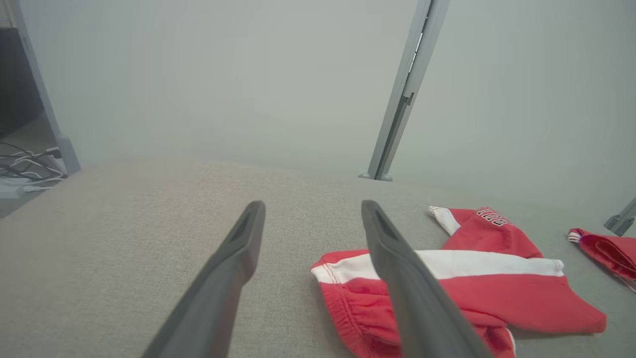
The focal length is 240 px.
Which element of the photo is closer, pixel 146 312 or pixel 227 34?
pixel 146 312

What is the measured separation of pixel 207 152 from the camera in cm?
74.6

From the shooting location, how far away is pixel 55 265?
227mm

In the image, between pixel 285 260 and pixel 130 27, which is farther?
pixel 130 27

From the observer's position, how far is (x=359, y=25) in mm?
574

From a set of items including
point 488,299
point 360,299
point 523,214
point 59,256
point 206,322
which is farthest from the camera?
point 523,214

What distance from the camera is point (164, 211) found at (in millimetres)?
310

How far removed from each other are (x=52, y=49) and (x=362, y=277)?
0.918m

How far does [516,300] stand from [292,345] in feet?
0.672

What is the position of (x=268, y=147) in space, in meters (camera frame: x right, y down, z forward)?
(-0.142, -0.129, 0.739)

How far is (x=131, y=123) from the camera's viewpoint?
2.285ft

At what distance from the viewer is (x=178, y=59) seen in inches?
24.04

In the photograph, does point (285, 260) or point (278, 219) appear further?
point (278, 219)

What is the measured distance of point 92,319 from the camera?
19.2 centimetres

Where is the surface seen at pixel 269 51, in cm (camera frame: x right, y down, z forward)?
(-11.4, -34.4, 60.4)

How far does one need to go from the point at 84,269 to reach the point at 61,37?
71.0cm

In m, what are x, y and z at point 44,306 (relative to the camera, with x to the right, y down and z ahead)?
(-0.229, 0.098, 0.193)

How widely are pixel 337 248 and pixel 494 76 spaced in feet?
2.210

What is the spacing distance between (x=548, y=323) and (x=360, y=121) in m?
0.590

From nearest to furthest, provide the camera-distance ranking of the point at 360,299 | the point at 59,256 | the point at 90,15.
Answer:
the point at 360,299, the point at 59,256, the point at 90,15

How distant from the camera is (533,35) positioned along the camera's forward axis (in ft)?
1.876

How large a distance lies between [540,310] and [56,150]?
1.571 metres

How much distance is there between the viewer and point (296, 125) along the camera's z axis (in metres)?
0.703
